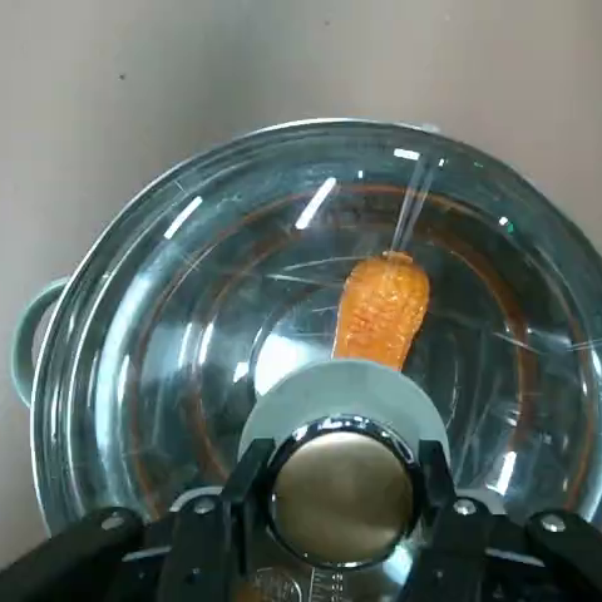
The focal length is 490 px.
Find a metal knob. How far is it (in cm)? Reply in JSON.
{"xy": [345, 492], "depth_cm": 12.5}
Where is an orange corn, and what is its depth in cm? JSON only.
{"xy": [384, 309], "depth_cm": 23.6}
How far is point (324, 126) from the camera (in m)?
0.182
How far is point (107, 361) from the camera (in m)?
0.190
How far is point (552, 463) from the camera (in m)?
0.205
